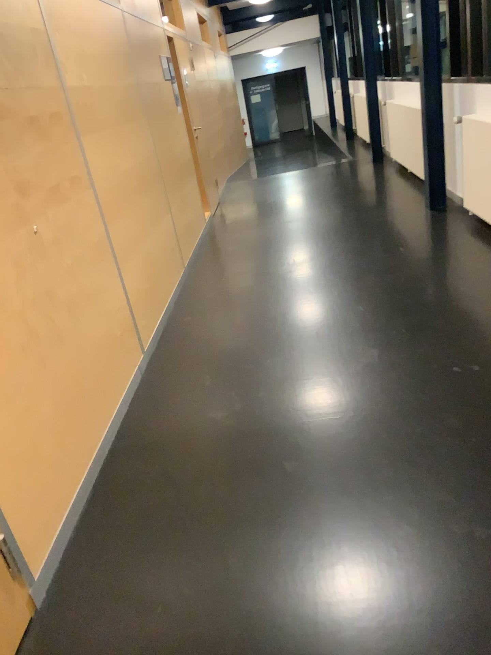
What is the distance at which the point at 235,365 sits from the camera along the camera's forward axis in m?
3.00

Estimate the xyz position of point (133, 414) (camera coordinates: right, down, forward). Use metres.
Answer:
(-0.56, 0.47, 2.73)

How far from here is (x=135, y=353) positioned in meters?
3.11

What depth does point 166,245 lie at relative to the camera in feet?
13.7

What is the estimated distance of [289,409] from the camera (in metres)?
2.51

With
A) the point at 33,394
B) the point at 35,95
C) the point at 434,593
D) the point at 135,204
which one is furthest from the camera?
the point at 135,204

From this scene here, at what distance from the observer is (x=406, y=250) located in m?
4.16

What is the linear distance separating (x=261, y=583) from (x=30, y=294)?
1271mm

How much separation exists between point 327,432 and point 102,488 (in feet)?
3.17

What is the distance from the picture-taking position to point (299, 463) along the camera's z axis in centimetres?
215

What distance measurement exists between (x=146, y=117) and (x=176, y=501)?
122 inches

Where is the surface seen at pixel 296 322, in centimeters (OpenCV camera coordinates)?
(33, 1, 337)

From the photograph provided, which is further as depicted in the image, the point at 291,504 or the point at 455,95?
the point at 455,95

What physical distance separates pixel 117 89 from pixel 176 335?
1.62 meters

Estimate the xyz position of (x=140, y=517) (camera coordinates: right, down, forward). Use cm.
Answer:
(-39, 74, 205)

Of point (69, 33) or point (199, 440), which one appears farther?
point (69, 33)

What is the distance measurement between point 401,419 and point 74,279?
153 centimetres

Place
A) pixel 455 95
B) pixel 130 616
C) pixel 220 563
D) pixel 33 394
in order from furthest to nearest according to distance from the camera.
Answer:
pixel 455 95, pixel 33 394, pixel 220 563, pixel 130 616

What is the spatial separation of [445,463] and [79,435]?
143 cm

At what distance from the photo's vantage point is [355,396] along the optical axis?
250cm

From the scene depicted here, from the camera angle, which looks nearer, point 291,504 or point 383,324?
point 291,504

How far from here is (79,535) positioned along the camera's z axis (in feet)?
6.61

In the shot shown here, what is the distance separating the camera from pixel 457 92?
4.45m
